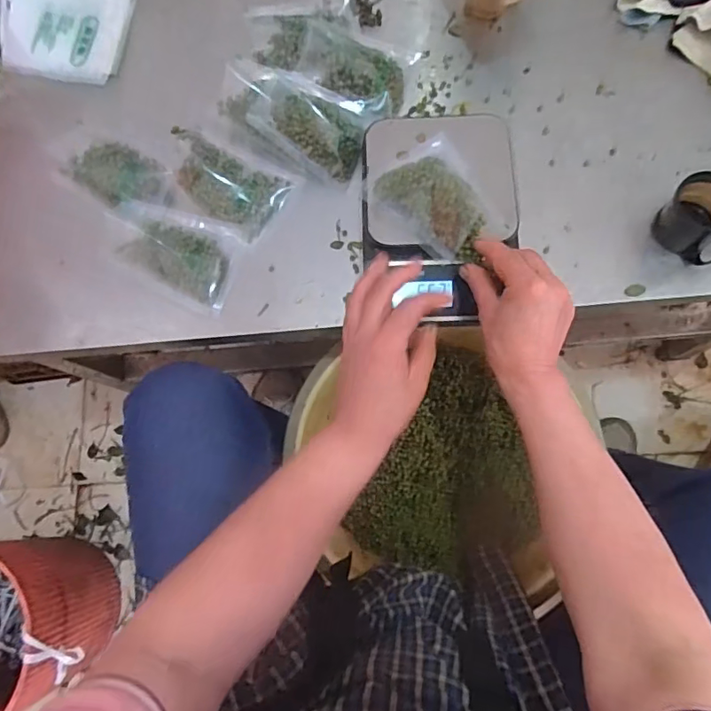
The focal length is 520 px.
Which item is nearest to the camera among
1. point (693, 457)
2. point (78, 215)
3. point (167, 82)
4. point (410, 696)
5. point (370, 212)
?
point (410, 696)

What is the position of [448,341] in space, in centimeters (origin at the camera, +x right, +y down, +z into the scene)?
(12.9, -1.9, 71.4)

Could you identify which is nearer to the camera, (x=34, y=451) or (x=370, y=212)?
(x=370, y=212)

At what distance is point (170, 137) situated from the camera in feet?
1.90

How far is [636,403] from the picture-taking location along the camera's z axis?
952mm

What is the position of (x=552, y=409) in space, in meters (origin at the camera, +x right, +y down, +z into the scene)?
(0.153, 0.041, 0.396)

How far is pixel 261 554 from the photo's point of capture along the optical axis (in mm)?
365

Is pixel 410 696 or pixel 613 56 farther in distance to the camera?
pixel 613 56

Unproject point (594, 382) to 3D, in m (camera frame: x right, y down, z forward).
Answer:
(0.452, 0.051, 0.965)

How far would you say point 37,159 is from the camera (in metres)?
0.58

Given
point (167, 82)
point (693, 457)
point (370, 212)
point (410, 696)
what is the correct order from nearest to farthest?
point (410, 696) < point (370, 212) < point (167, 82) < point (693, 457)

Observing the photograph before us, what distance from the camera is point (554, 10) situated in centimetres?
62.2

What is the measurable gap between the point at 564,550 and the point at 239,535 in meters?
0.23

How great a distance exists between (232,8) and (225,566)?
656 millimetres

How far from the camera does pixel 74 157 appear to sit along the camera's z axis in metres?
0.57

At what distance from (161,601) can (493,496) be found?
0.46 meters

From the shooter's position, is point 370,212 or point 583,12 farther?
point 583,12

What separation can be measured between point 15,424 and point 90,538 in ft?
0.93

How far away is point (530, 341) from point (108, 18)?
2.145 feet

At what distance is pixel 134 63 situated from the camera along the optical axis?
0.63 meters

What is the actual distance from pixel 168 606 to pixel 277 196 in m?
0.41

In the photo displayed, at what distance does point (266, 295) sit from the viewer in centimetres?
54.1

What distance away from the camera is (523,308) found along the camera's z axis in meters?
0.41
